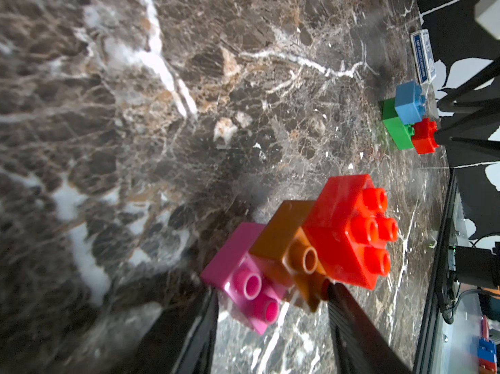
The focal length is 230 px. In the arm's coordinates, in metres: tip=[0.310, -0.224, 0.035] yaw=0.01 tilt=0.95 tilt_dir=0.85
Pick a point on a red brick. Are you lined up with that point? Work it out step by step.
Red brick: at (347, 228)
Spot straight below the gripper: (269, 293)
Offset right in the image ~ 0.011 m
Offset up in the image ~ 0.026 m
Image right, in the arm's axes = (cos(yaw), sin(yaw)) = (cos(0.01), sin(0.01)) = (1.000, 0.010)
Image up, in the arm's axes = (-sin(yaw), cos(yaw)) = (-0.010, 1.000)
Move = offset right * image right + offset up * image up = 0.011 * (1.000, 0.010) + 0.026 * (-0.010, 1.000) = (0.011, 0.026) m
New position = tip + move = (0.310, -0.224) + (0.011, 0.026) = (0.321, -0.198) m
Length of the move = sqrt(0.011**2 + 0.026**2) = 0.028 m
Lined up (within 0.02 m)? 0.028 >= 0.02, so no
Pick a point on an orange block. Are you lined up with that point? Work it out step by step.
Orange block: at (304, 259)
Spot straight below the gripper: (269, 293)
Offset right in the image ~ 0.000 m
Offset up in the image ~ 0.016 m
Image right, in the arm's axes = (cos(yaw), sin(yaw)) = (cos(0.01), sin(0.01)) = (1.000, 0.010)
Image up, in the arm's axes = (-sin(yaw), cos(yaw)) = (-0.010, 1.000)
Move = offset right * image right + offset up * image up = 0.000 * (1.000, 0.010) + 0.016 * (-0.010, 1.000) = (0.000, 0.016) m
New position = tip + move = (0.310, -0.224) + (0.000, 0.016) = (0.310, -0.208) m
Length of the move = sqrt(0.000**2 + 0.016**2) = 0.016 m
Lined up (within 0.02 m)? 0.016 < 0.02, so yes
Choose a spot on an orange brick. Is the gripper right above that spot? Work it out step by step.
Orange brick: at (276, 242)
Spot straight below the gripper: (269, 293)
Offset right in the image ~ -0.003 m
Offset up in the image ~ 0.021 m
Image right, in the arm's axes = (cos(yaw), sin(yaw)) = (cos(0.01), sin(0.01)) = (1.000, 0.010)
Image up, in the arm's axes = (-sin(yaw), cos(yaw)) = (-0.010, 1.000)
Move = offset right * image right + offset up * image up = -0.003 * (1.000, 0.010) + 0.021 * (-0.010, 1.000) = (-0.003, 0.021) m
New position = tip + move = (0.310, -0.224) + (-0.003, 0.021) = (0.307, -0.203) m
Length of the move = sqrt((-0.003)**2 + 0.021**2) = 0.021 m
Lined up (within 0.02 m)? 0.021 >= 0.02, so no
